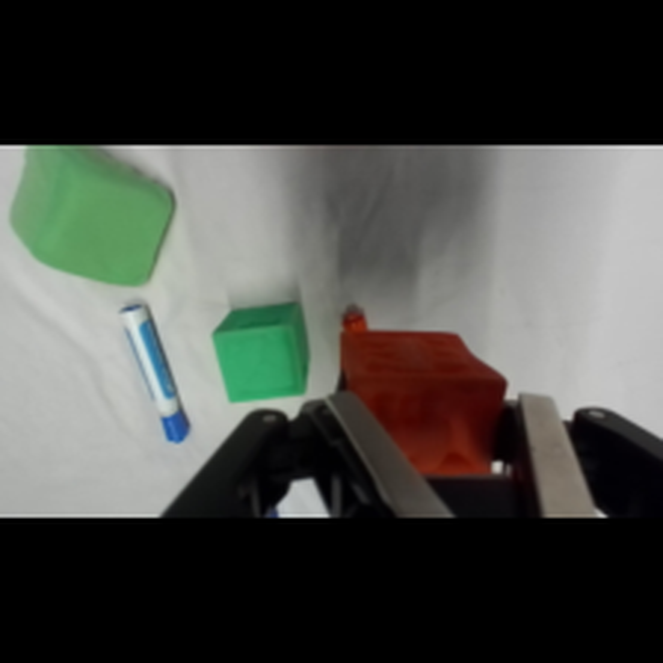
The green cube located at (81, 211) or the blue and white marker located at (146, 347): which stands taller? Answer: The green cube is taller.
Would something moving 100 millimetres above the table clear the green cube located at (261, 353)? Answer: yes
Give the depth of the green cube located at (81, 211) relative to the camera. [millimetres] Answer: Approximately 217 millimetres.
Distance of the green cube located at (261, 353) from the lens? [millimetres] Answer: It's roughly 240 millimetres from the lens.
